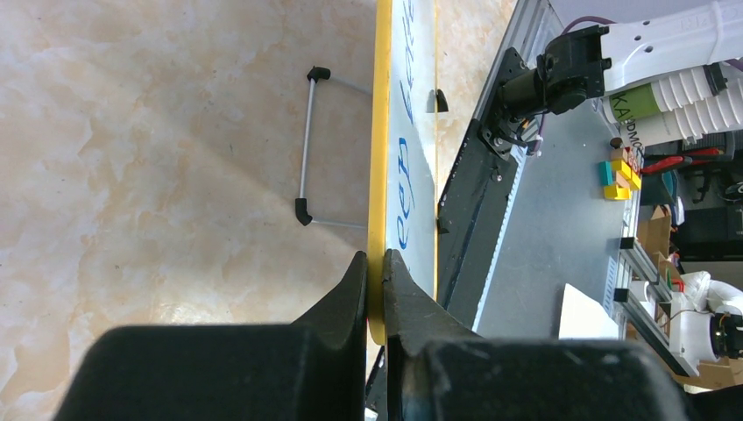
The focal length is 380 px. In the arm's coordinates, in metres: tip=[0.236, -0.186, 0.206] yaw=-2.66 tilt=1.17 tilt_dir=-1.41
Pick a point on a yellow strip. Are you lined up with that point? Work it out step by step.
Yellow strip: pixel (383, 43)
Going straight down, the gripper lands at: (233, 271)
Offset right in the picture ≈ -0.005 m (as if seen from straight overhead; perspective puts the point's pixel right of the landing spot)
Offset up in the picture ≈ 0.087 m
Picture right, in the arm's axes = (cos(yaw), sin(yaw)) = (cos(-2.66), sin(-2.66)) = (-0.886, -0.463)
Picture up, in the arm's axes = (-sin(yaw), cos(yaw)) = (0.463, -0.886)
Move = offset right × picture right + offset up × picture up = -0.005 × (-0.886, -0.463) + 0.087 × (0.463, -0.886) = (0.045, -0.075) m
Target = tip + move = (0.236, -0.186) + (0.045, -0.075) = (0.281, -0.261) m
Length of the move = √(0.045² + (-0.075)²) = 0.087 m
Lined up (within 0.02 m)? 0.087 ≥ 0.02, so no
